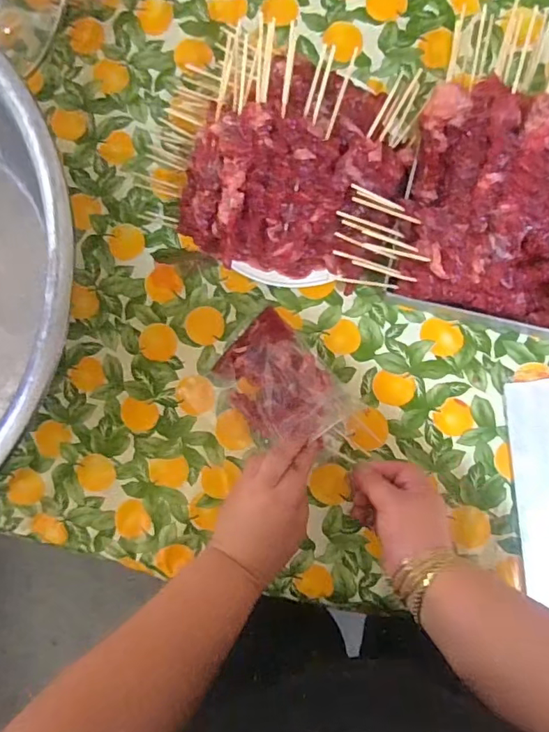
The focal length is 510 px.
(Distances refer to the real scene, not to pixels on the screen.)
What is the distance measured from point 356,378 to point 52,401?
0.367 m

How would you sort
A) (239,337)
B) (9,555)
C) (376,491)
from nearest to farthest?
(376,491), (239,337), (9,555)

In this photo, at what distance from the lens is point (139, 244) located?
63.3cm

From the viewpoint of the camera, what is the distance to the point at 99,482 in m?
0.611

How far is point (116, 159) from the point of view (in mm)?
646

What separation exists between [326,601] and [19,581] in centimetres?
99.6

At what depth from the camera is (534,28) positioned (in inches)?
23.16

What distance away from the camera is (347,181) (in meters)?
0.520

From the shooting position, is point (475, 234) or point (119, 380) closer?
point (475, 234)

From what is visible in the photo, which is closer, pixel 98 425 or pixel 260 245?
pixel 260 245

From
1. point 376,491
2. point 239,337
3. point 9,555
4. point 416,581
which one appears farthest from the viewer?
point 9,555

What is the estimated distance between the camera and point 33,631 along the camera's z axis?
4.253 feet

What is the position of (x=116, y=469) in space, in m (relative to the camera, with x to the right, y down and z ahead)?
(-0.187, 0.124, 0.611)

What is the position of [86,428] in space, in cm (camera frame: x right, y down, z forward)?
(-22.5, 7.6, 62.2)

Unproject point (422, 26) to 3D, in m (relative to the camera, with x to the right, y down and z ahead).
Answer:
(0.173, -0.394, 0.605)

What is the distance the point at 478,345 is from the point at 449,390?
0.195 feet

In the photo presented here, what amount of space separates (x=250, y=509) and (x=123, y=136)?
481 millimetres

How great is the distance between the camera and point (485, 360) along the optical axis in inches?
22.42

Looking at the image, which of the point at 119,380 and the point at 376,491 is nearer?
the point at 376,491

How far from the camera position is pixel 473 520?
1.806 ft

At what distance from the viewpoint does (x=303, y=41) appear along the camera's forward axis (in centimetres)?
62.4

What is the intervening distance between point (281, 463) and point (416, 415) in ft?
0.598

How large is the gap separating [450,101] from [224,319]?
330 mm
